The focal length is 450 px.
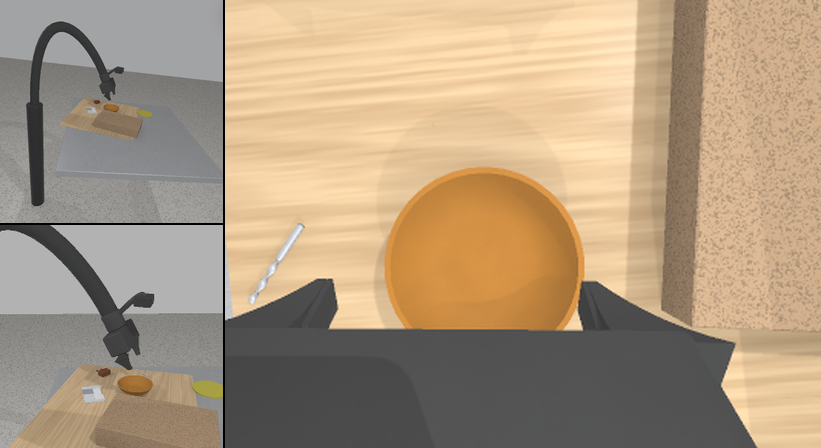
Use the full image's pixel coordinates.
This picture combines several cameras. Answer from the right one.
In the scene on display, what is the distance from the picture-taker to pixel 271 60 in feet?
0.81

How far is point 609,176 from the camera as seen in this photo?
24.9 cm

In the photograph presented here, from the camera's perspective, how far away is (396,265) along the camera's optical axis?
0.739 ft

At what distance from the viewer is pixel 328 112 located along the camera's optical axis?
0.25 meters

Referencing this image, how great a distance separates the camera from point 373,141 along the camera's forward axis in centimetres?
24.8

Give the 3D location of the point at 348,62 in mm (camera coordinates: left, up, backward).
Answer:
(97, 89, -249)

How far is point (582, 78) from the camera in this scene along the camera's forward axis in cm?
24.9

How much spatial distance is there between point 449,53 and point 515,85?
0.04 m

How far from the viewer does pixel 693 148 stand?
8.40 inches

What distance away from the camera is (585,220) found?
248mm

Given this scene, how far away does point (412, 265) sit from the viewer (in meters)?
0.23

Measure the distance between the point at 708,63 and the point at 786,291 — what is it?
10.5 centimetres

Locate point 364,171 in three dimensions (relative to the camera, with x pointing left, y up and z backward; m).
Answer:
(0.089, 0.029, -0.248)

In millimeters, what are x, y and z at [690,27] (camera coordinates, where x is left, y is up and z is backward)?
(-79, 93, -225)

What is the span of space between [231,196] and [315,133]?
0.06 meters
